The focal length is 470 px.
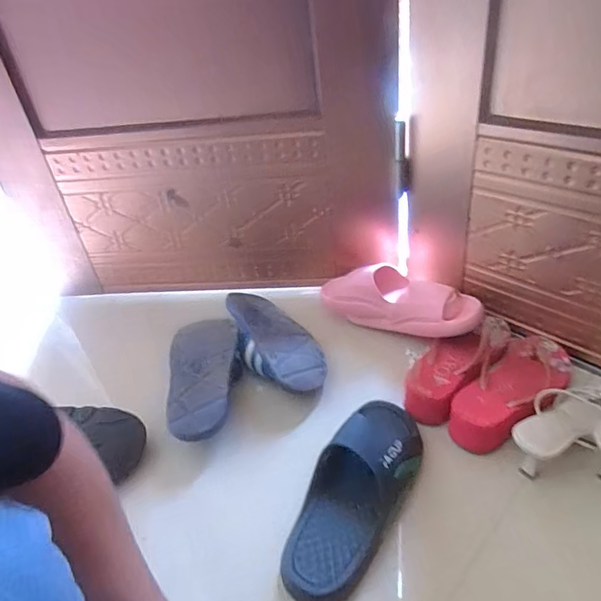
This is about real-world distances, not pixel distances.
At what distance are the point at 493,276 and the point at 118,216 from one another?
689 mm

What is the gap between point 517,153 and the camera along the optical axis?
61.0cm

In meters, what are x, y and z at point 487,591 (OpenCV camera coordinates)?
(0.199, 0.308, 0.503)

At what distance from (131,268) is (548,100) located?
79.7cm

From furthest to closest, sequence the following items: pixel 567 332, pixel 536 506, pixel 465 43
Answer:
pixel 465 43 > pixel 567 332 > pixel 536 506

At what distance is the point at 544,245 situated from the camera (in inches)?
25.72

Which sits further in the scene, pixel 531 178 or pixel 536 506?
pixel 531 178

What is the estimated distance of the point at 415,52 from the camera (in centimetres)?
83.3

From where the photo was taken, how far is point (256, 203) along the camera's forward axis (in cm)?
84.7

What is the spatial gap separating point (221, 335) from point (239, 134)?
0.335m

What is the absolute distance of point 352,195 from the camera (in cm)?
81.0

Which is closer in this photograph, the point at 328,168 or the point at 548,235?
the point at 548,235

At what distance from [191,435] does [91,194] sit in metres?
0.519

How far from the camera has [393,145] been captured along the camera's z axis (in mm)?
740

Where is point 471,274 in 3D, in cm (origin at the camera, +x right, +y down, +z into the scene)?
(29.0, -4.4, 78.3)

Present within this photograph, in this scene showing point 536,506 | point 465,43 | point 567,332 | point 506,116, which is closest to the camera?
point 536,506

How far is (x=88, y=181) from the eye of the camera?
874mm

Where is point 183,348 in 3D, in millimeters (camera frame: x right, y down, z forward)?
(-188, 76, 768)

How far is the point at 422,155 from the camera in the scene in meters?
0.988

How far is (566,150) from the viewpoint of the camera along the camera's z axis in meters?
0.572

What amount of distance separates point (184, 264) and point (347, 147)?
0.408 metres

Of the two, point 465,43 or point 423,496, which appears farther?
point 465,43

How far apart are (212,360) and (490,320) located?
46.1cm
